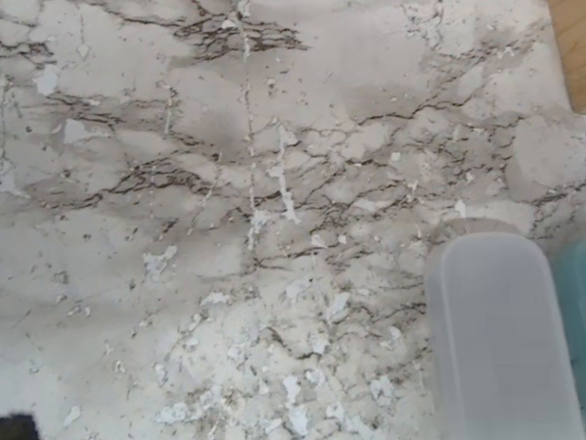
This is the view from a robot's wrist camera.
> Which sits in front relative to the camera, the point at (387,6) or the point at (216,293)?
The point at (216,293).
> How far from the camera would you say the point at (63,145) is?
Approximately 24.9 centimetres.
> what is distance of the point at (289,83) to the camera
Approximately 29.9 centimetres.
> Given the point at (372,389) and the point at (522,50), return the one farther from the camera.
The point at (522,50).
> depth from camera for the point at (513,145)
Approximately 35.9 centimetres.
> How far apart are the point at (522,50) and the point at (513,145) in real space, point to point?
Approximately 6.8 centimetres.
